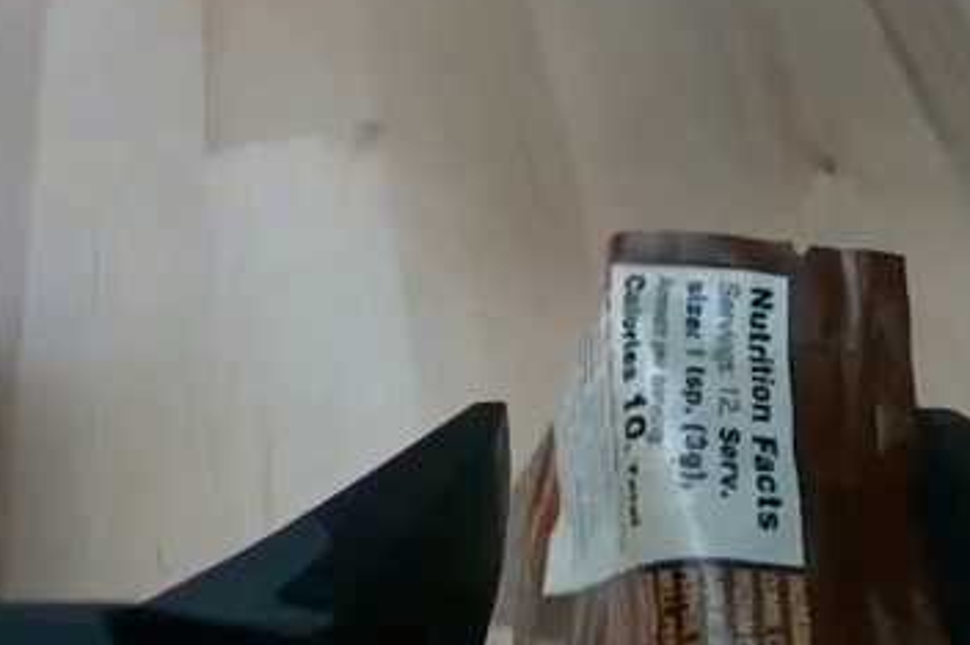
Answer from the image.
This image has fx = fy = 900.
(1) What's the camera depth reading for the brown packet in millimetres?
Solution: 92
